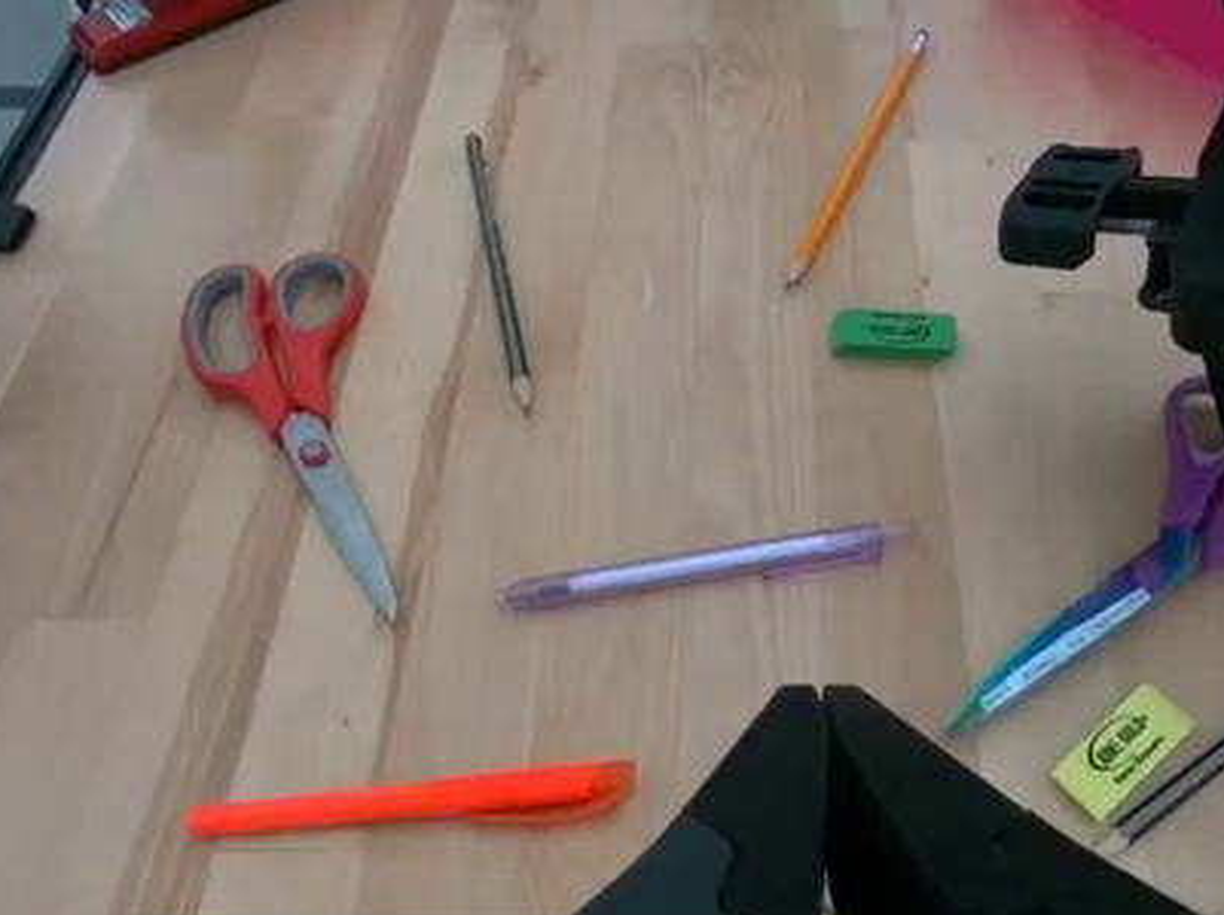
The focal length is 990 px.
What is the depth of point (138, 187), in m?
0.461
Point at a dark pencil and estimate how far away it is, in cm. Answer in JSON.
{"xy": [474, 141], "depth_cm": 46.3}
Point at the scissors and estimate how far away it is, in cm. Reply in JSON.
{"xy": [1213, 535], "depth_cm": 33.4}
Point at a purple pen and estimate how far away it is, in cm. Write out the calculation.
Position in the image: (840, 547)
Endpoints: (501, 595), (897, 539)
Size in pixels = sqrt((897 - 501)**2 + (595 - 539)**2) = 400 px
Physical size ~ 13.8 cm
Depth = focal length * physical size / size in pixels = 990 * 13.8 / 400 = 34.2 cm
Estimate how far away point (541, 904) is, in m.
0.287
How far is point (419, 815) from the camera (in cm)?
29.8
